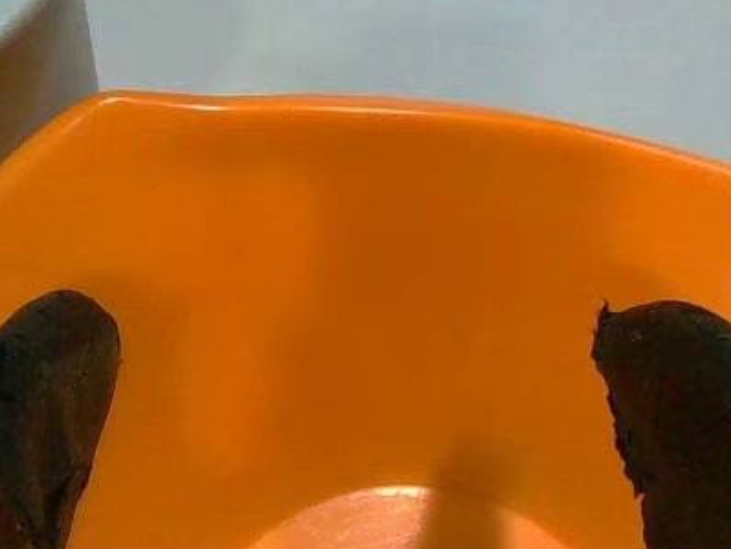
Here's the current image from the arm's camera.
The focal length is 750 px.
depth to pixel (x=643, y=186):
127 mm
pixel (x=674, y=313) depth value:
97 mm
point-to-point distance pixel (x=674, y=313)–pixel (x=662, y=305):
9 mm
nearest pick (pixel (x=662, y=305), pixel (x=691, y=419)):
Pixel (x=691, y=419)
camera-nearest of pixel (x=79, y=377) and pixel (x=610, y=392):
Pixel (x=79, y=377)
pixel (x=127, y=134) z distance from camera:
115 mm
